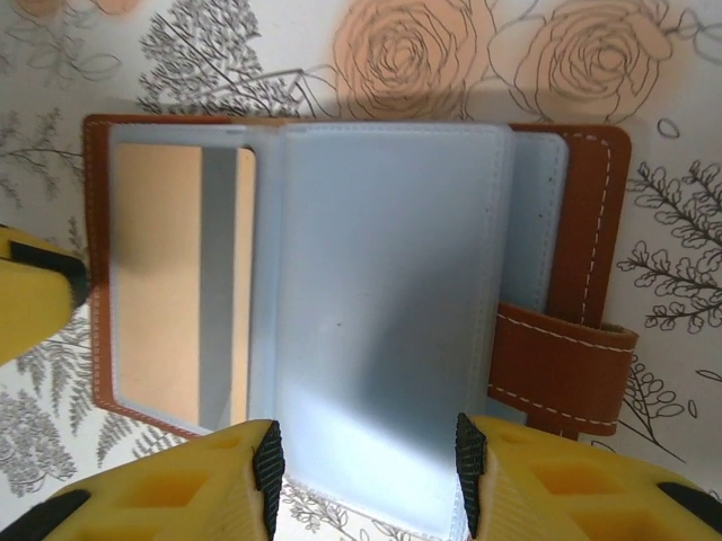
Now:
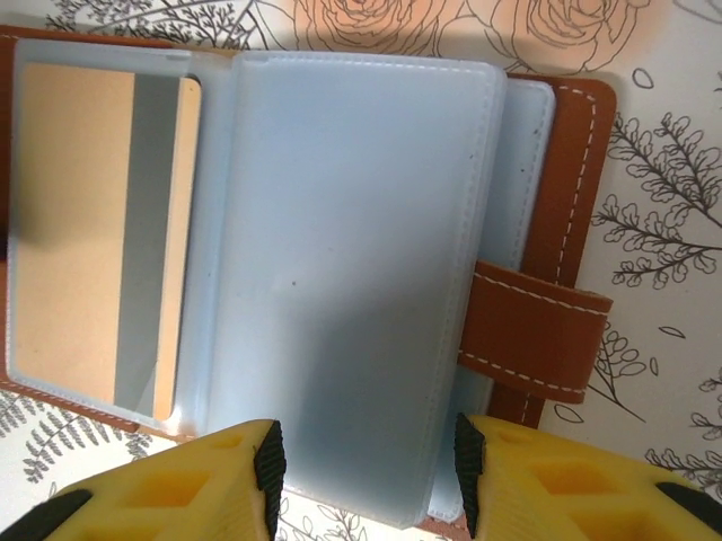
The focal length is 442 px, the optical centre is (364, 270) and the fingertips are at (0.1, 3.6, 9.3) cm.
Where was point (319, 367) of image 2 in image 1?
[367, 402]
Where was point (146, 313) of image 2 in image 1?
[220, 350]
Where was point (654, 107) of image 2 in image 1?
[681, 156]
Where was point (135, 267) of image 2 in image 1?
[210, 312]
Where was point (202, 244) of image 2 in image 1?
[263, 291]
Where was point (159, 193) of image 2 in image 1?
[226, 249]
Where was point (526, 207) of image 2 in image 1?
[546, 249]
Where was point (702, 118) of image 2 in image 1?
out of view
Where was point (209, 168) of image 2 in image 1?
[266, 226]
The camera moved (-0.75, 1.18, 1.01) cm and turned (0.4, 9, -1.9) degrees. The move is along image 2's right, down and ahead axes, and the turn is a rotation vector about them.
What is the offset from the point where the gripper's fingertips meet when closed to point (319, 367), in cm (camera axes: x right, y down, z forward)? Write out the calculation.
In image 1: (367, 402)
Lens distortion: small
Without the rotation = (367, 402) rotated by (-0.4, -9, 1.9) degrees = (292, 406)
Shift in y = 406 - 367 = 39 px
Pixels from centre = 406 - 270 = 136 px
Depth = (focal length × move down - pixels from centre × move ahead) / shift = (442 × 1.18 - 136 × 1.01) / 39 = (521.56 - 137.36) / 39 = 384.2 / 39 = 9.9 cm
Right of the camera = (x - centre x) × depth / focal length = (319 - 364) × 9.9 / 442 = -1.0 cm
Down from the camera = (y - centre y) × depth / focal length = (367 - 270) × 9.9 / 442 = 2.2 cm
From the fingertips = (right, down, depth) - fingertips = (-1.0, 2.2, 9.9) - (0.1, 3.6, 9.3) = (-1.1, -1.4, 0.6) cm
Between the fingers? maybe
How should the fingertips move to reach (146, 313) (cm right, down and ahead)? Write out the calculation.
In image 1: (220, 350)
Lens distortion: small
Without the rotation = (220, 350) rotated by (-0.4, -9, 1.9) degrees = (135, 352)
Shift in y = 352 - 313 = 39 px
Pixels from centre = 352 - 270 = 82 px
Depth = (focal length × move down - pixels from centre × move ahead) / shift = (442 × 1.18 - 82 × 1.01) / 39 = (521.56 - 82.82) / 39 = 438.74 / 39 = 11.2 cm
Right of the camera = (x - centre x) × depth / focal length = (146 - 364) × 11.2 / 442 = -5.5 cm
Down from the camera = (y - centre y) × depth / focal length = (313 - 270) × 11.2 / 442 = 1.1 cm
From the fingertips = (right, down, depth) - fingertips = (-5.5, 1.1, 11.2) - (0.1, 3.6, 9.3) = (-5.6, -2.5, 1.9) cm
Between the fingers? no
